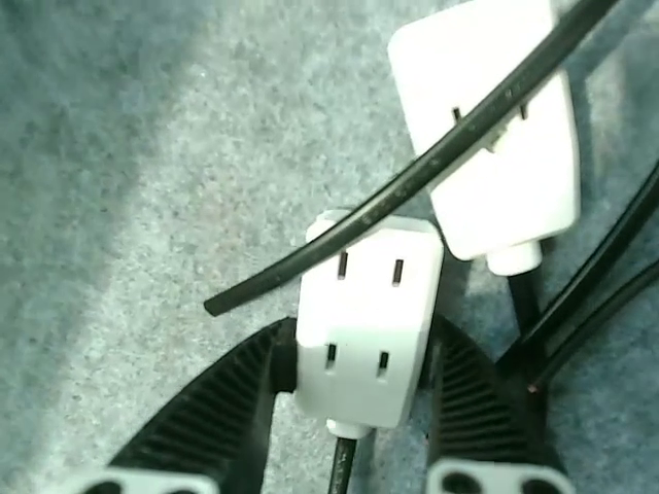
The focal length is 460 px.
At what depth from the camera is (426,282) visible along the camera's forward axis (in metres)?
0.101

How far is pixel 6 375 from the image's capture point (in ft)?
0.489

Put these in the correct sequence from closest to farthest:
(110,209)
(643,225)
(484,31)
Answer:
(484,31) < (643,225) < (110,209)

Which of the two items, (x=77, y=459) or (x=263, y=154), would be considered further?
(x=77, y=459)

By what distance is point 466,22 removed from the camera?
0.289ft

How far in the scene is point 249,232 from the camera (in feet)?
0.420

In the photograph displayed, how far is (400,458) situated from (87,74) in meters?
0.139

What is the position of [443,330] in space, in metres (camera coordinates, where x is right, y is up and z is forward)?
(0.025, -0.021, 0.114)

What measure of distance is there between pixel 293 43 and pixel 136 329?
0.093 metres

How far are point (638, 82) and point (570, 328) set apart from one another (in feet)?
0.200

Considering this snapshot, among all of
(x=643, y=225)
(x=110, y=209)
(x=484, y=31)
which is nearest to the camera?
(x=484, y=31)

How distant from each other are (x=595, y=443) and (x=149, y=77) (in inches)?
6.10

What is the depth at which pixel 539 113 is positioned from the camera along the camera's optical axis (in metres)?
0.090

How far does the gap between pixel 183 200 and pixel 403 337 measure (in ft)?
0.232

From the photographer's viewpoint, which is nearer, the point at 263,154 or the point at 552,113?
the point at 552,113

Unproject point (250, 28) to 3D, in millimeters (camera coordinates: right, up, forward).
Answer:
(-23, 55, 116)

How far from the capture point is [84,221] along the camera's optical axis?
0.440ft

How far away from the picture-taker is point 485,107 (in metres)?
0.088

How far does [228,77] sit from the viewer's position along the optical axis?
120mm

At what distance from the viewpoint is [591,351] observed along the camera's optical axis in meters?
0.121

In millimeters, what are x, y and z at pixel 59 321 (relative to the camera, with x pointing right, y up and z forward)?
(-86, -23, 142)

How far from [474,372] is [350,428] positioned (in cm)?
3.6
